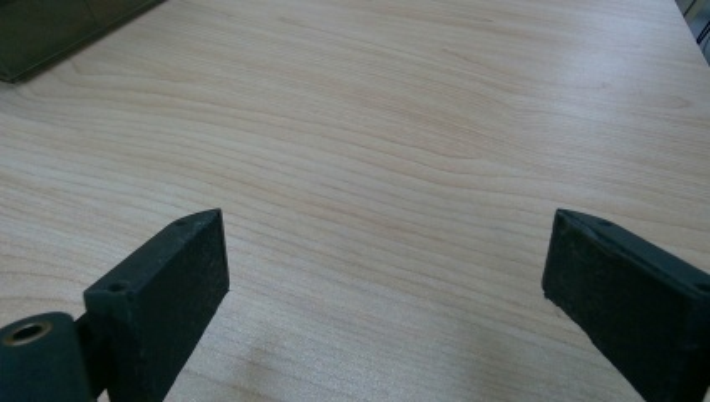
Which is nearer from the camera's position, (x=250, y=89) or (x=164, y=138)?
(x=164, y=138)

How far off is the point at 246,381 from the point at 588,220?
10.0cm

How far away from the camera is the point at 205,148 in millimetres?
167

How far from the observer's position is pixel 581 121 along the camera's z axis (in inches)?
7.34

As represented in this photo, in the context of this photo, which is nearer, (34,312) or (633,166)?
(34,312)

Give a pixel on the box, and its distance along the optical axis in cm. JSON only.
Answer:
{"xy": [52, 27], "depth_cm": 20.2}

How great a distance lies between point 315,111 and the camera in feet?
0.611

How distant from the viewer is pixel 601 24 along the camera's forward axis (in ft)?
0.858

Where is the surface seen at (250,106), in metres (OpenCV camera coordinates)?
(-0.054, -0.049, 0.189)

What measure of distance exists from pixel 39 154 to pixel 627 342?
0.723 ft

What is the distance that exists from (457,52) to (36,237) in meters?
0.233

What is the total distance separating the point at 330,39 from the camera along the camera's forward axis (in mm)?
236

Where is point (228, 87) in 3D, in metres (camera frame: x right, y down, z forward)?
(-0.069, -0.062, 0.199)

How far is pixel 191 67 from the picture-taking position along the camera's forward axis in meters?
0.211

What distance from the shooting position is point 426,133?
0.177 m

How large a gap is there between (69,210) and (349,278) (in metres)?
0.114

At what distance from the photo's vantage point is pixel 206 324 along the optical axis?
0.276ft

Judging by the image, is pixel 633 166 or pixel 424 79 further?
pixel 424 79
